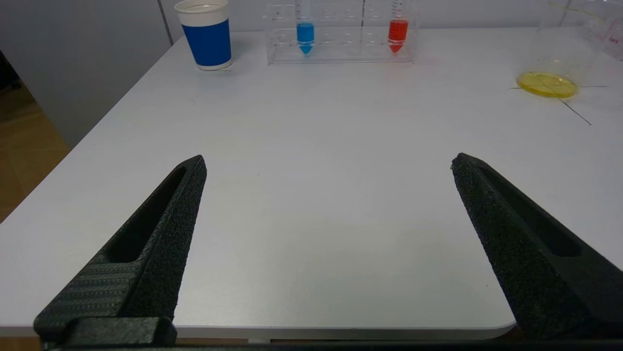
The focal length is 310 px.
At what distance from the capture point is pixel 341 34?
53.1 cm

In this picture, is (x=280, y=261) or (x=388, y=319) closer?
(x=388, y=319)

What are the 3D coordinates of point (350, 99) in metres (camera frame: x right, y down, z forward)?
(0.057, -0.099, 0.422)

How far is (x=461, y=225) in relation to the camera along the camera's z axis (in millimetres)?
259

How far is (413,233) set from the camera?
10.03 inches

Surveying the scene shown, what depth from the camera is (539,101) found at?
15.94 inches

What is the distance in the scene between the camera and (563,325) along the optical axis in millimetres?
66

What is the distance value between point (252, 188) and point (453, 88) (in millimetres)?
318

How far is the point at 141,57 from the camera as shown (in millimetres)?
740

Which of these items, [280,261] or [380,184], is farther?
[380,184]

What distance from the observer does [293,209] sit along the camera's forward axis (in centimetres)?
27.9

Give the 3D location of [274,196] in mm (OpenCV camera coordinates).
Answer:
(-31, 21, 291)

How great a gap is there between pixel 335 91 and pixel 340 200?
20.8 centimetres

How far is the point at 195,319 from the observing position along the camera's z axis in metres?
0.208

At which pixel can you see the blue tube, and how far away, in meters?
[305, 33], 0.491 meters

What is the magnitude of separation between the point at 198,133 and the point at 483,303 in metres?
0.325

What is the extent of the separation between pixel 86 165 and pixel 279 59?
0.320 metres
